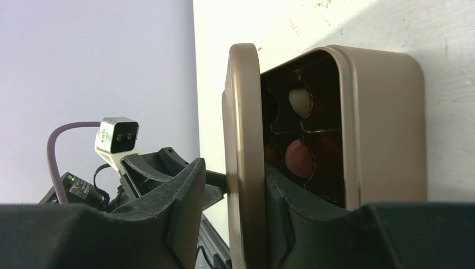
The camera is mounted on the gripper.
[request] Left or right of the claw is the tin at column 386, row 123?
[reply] For the tin at column 386, row 123, it's right.
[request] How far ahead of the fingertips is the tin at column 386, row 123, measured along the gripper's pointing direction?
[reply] About 0.5 centimetres.
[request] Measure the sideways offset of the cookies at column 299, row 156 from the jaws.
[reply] Just about 5.2 centimetres right.
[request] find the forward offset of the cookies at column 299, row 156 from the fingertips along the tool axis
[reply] It's 2.4 centimetres.
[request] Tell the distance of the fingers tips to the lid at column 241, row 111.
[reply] I estimate 4.6 centimetres.
